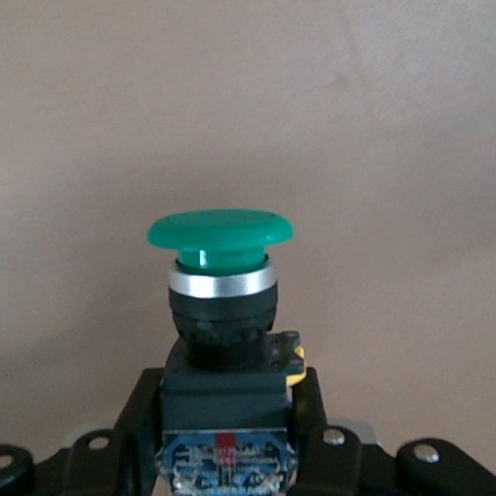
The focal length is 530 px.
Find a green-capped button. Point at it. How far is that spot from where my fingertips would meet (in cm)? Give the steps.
Where the fingertips would meet: at (228, 395), depth ≈ 16.4 cm
Green-capped button: at (219, 242), depth ≈ 12.9 cm
Forward = object depth − fingertip depth = 12.9 − 16.4 = -3.5 cm
Right of the fingertips ≈ 0.0 cm
Down from the fingertips ≈ -5.0 cm
Distance = √(forward² + right² + down²) = √((-3.5)² + 0.0² + (-5.0)²) = 6.1 cm
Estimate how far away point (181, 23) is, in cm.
27.6
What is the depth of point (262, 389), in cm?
13.3
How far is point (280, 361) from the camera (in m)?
0.140
